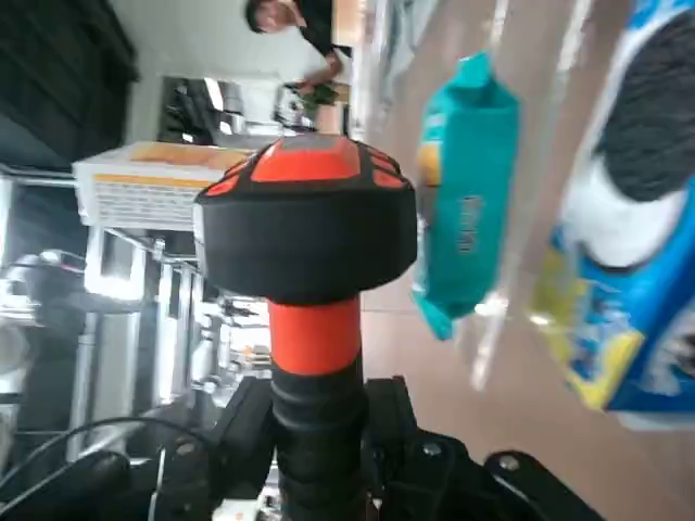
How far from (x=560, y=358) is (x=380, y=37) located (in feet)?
3.541

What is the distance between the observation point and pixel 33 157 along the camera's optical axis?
414.2cm

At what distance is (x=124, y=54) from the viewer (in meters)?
5.173

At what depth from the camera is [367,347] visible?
3.338 ft

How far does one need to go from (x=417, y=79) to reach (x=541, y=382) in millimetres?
548

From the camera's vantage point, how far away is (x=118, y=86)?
537.2 centimetres

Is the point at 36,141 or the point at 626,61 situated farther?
the point at 36,141

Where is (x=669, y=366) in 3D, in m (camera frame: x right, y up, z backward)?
(0.096, -0.031, -0.125)

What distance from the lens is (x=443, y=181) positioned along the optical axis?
0.571 feet

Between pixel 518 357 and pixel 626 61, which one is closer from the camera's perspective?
pixel 626 61

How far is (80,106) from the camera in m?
4.580

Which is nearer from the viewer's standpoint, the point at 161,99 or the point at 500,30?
the point at 500,30

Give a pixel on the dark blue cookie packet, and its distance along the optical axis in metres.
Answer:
(635,217), 0.124 metres

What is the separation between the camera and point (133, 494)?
95mm

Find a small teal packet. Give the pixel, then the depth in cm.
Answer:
[464, 207], 17.8 cm

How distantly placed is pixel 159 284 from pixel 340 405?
461.4cm

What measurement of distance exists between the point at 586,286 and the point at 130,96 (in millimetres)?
6758

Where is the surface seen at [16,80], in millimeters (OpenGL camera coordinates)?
(-2863, 1580, -3578)

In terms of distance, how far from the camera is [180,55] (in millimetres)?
5777
